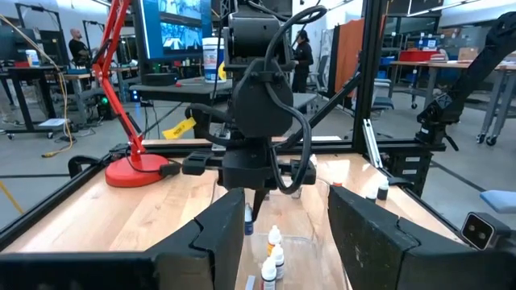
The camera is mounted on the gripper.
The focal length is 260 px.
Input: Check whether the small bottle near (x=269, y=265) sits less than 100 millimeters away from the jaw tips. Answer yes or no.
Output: no
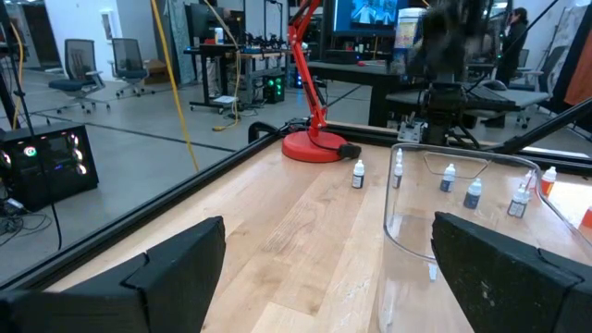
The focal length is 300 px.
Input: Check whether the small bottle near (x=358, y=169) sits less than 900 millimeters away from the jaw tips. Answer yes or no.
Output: yes
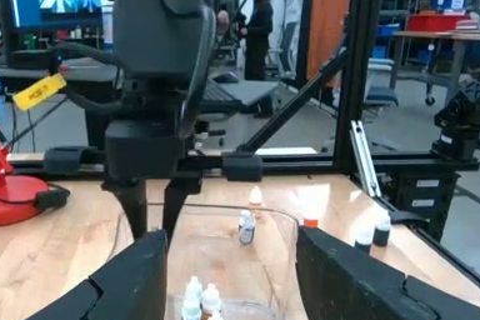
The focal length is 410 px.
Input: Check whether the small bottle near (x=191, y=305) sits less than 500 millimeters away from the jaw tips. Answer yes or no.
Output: yes
